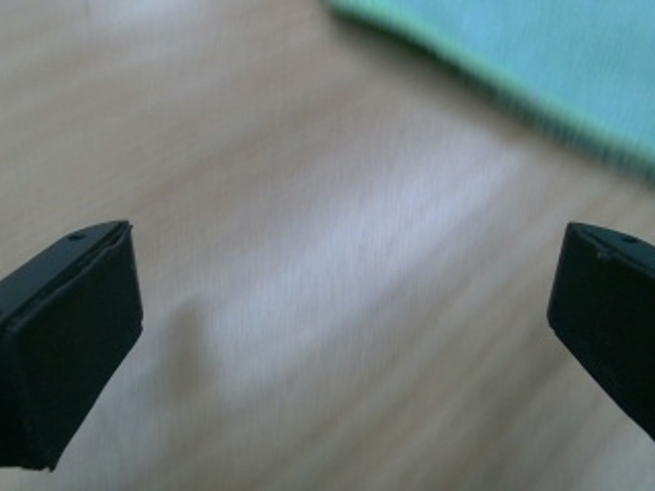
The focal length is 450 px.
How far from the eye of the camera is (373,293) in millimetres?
119

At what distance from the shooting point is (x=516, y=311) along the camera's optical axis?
119 millimetres

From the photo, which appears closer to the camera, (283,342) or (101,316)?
(101,316)

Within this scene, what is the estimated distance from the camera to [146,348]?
11.2 cm

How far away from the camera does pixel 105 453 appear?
103 millimetres

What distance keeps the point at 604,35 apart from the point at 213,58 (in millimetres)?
136

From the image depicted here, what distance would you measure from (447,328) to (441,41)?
0.320ft

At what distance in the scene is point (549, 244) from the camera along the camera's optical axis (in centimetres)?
12.6

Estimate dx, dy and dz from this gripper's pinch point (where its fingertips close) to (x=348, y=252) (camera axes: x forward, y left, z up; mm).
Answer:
(16, -4, -7)

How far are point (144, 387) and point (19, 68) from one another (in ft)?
0.38

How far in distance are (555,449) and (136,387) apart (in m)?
0.10

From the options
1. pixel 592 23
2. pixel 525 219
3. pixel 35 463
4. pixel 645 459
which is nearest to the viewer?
pixel 35 463

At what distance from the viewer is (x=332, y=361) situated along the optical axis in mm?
112

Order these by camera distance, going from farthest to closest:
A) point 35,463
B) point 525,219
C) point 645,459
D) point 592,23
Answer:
point 592,23 → point 525,219 → point 645,459 → point 35,463

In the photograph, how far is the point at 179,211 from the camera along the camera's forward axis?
12.6cm

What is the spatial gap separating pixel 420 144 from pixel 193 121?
71mm

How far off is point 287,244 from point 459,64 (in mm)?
86

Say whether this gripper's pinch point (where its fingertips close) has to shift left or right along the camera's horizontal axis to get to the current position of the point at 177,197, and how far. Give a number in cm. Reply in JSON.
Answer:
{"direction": "left", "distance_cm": 4.6}

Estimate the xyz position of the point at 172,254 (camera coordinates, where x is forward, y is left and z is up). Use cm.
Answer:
(12.1, 4.3, -0.3)

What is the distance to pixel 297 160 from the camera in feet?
0.44

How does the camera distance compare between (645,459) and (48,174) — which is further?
(48,174)

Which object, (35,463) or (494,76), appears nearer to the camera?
(35,463)

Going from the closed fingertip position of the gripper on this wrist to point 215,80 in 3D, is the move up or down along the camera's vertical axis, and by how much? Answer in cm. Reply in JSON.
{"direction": "up", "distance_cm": 5.0}

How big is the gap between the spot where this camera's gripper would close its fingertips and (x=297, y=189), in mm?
28

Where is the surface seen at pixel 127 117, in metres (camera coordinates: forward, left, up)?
(0.138, 0.063, 0.040)

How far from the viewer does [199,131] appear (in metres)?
0.14

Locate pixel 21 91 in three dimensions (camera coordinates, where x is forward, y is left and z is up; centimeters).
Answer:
(14.1, 9.9, 5.0)
